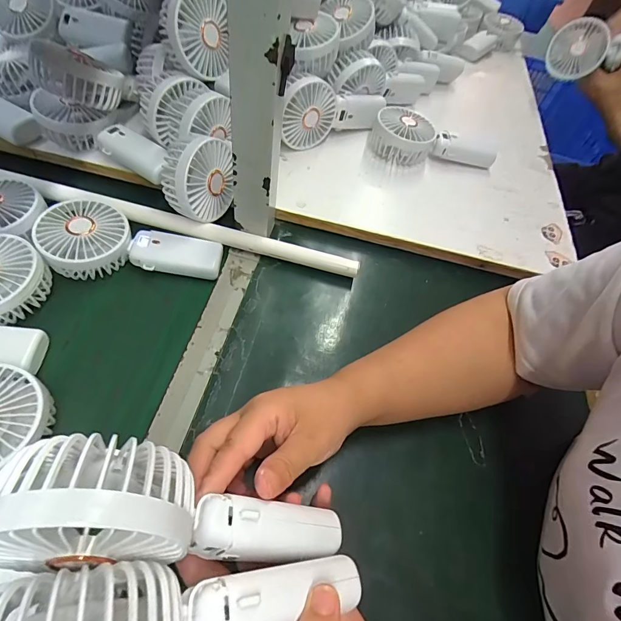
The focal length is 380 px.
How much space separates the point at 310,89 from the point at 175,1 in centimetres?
16.4

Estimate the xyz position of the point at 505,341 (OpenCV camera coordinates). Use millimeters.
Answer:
(174, 28, 339)

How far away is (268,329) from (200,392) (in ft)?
0.293

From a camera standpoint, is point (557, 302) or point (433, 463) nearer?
point (557, 302)

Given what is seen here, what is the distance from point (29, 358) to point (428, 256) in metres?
0.434

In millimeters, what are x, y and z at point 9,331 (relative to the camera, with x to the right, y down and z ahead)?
(-270, 19, 340)

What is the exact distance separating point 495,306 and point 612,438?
0.521 ft

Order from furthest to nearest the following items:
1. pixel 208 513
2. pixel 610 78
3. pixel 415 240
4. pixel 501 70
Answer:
pixel 501 70 > pixel 610 78 > pixel 415 240 > pixel 208 513

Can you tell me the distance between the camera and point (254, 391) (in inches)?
14.08

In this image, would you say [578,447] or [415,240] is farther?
[415,240]

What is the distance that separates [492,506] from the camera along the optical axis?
333mm

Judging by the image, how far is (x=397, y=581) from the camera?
0.290 metres

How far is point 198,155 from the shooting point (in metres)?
0.380

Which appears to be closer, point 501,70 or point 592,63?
point 592,63

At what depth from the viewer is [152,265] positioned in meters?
0.404

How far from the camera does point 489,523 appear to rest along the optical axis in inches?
12.85

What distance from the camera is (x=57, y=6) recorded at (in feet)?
1.662

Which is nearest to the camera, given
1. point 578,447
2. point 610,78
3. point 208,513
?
point 208,513

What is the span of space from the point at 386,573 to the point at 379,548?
1.7 cm

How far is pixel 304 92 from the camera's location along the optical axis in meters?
0.460

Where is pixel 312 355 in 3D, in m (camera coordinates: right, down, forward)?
(0.002, 0.046, 0.382)

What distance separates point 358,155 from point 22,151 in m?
0.429

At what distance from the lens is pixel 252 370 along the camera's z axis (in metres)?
0.366
